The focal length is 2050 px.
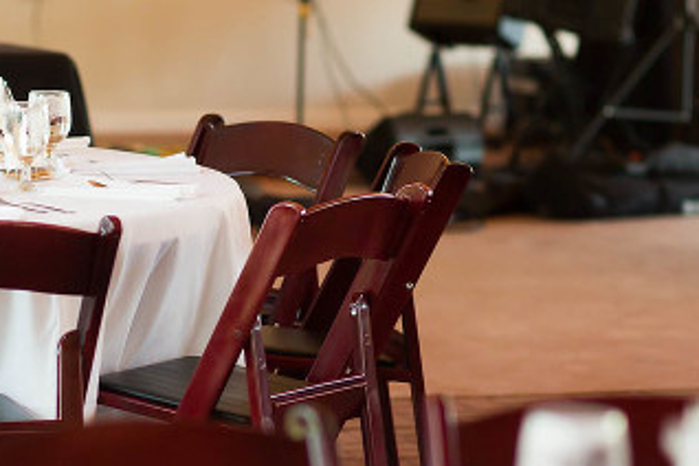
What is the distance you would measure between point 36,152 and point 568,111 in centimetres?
683

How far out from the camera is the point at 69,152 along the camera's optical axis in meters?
4.53

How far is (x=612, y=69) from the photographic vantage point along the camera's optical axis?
34.7 feet

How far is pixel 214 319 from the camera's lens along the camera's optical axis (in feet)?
12.8

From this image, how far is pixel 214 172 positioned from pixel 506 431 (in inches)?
89.4

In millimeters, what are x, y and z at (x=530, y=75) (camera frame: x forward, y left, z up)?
(11065, -961, 834)

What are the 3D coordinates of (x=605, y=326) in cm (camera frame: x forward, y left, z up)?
(688, -85, -31)

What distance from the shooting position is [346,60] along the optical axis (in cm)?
1209

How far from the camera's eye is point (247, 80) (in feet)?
38.9

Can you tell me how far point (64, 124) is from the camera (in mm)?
4047

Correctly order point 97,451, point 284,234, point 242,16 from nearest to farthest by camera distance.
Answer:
point 97,451 < point 284,234 < point 242,16

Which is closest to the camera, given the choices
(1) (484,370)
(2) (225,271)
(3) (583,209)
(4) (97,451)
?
(4) (97,451)

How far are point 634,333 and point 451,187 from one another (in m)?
2.95

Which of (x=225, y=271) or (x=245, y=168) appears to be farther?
(x=245, y=168)

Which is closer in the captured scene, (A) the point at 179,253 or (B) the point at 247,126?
(A) the point at 179,253

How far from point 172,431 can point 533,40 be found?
10490mm

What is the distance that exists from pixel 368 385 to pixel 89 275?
689 millimetres

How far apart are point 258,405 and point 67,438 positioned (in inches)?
64.6

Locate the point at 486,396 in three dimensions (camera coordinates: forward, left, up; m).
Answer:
(5.77, -0.38, -0.46)

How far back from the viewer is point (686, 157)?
9635 mm

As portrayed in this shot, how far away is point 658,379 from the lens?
6.07 m

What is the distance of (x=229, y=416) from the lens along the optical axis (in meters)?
3.61

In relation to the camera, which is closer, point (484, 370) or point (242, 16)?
point (484, 370)
